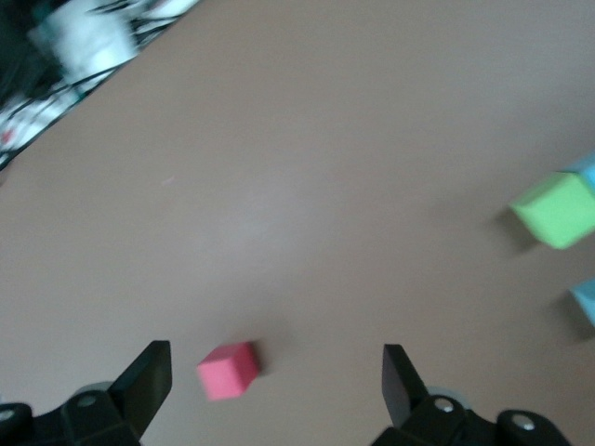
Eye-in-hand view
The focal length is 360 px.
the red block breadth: 9.9 cm
